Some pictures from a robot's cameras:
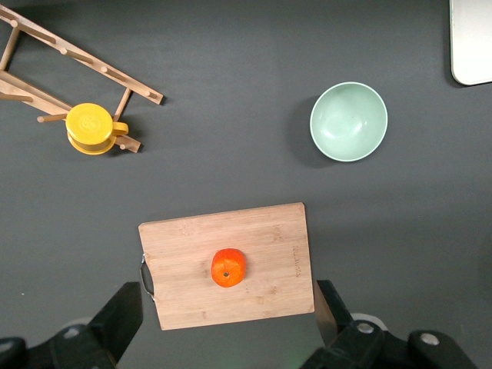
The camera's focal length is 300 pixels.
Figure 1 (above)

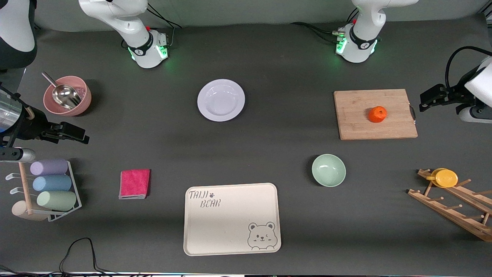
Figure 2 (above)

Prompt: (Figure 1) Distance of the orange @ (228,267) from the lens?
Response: 55cm

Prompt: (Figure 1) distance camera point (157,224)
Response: 59cm

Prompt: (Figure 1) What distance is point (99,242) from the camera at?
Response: 61cm

